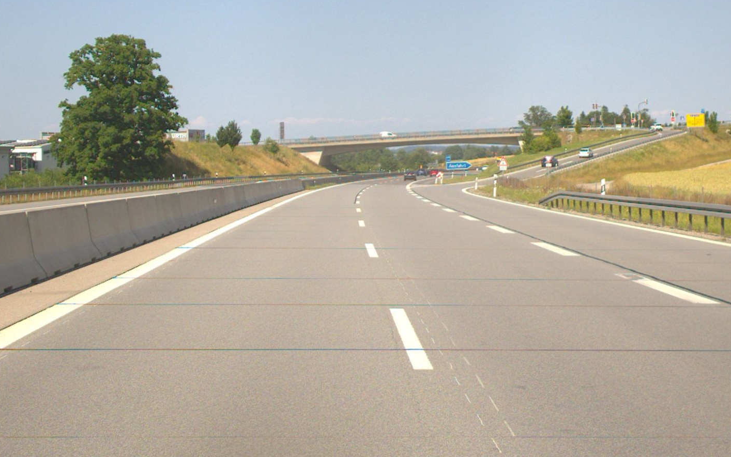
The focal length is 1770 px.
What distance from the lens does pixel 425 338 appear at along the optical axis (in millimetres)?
16078

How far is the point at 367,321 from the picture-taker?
17856 millimetres

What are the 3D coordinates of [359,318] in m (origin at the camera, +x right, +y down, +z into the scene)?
(-0.06, 0.92, 18.15)

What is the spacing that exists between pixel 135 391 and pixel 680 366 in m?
4.41

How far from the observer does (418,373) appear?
43.9ft

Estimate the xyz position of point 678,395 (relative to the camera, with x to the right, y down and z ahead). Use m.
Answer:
(2.14, 1.14, 12.13)

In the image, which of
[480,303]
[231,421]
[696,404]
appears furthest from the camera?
[480,303]

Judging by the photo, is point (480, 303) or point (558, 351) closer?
point (558, 351)

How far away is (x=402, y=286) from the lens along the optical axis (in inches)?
913

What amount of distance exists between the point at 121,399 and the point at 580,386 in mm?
3232

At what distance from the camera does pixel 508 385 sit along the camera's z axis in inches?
496

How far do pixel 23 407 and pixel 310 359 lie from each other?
333cm

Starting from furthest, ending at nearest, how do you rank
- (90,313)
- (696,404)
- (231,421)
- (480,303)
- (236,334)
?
(480,303) → (90,313) → (236,334) → (696,404) → (231,421)

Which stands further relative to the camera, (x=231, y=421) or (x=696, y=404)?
(x=696, y=404)

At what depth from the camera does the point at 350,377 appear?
518 inches

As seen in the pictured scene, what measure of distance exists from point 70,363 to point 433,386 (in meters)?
3.17

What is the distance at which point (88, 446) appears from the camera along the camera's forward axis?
9.89 m

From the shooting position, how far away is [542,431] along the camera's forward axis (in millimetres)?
10460

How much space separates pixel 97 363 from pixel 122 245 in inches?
756

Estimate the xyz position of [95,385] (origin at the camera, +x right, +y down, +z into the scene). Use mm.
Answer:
(-1896, 1096, 12502)

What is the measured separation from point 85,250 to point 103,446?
1914 centimetres

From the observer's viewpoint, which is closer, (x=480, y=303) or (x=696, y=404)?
(x=696, y=404)

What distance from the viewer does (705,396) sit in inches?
476
